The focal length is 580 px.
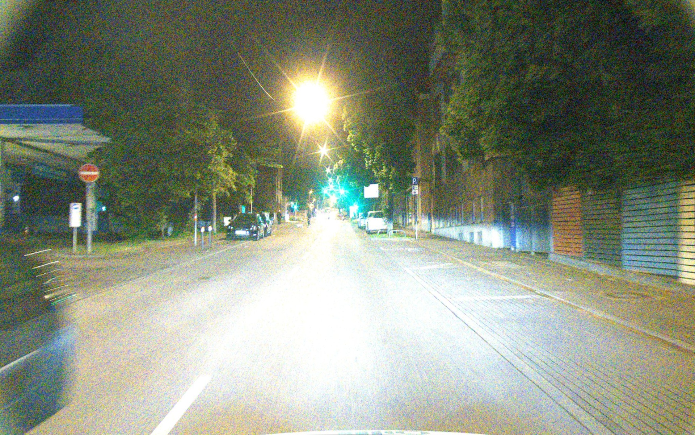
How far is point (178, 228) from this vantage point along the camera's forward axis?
3148cm

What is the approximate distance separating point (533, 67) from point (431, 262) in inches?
250

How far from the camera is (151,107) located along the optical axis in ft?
76.7

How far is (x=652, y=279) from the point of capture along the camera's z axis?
11423 millimetres

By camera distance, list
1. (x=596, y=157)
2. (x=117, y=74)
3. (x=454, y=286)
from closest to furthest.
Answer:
(x=454, y=286) < (x=596, y=157) < (x=117, y=74)

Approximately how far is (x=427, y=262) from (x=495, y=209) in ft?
21.0

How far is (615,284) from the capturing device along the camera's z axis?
449 inches

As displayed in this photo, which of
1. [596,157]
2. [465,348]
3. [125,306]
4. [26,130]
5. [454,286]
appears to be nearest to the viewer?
[465,348]

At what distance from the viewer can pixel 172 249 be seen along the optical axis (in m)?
22.4

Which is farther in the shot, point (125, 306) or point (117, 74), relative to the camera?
point (117, 74)

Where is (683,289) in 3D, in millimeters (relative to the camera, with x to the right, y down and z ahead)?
(5880, 1285, 10416)

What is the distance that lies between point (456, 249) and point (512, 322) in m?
13.7

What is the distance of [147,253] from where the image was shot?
20035 mm

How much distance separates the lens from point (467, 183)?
27.5 metres

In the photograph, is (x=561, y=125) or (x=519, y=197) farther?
(x=519, y=197)

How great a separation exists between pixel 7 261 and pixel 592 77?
1312cm

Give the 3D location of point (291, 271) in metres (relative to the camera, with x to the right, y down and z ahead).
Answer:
(-1.58, 1.41, 14.99)

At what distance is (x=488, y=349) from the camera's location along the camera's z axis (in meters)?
6.59

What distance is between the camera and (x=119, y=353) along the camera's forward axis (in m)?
6.31

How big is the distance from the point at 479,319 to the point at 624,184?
6.18m

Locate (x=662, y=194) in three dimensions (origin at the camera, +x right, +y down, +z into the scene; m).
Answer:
(5.98, -0.35, 11.28)

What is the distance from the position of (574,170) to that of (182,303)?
10.9 metres

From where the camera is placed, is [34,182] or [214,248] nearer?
[214,248]
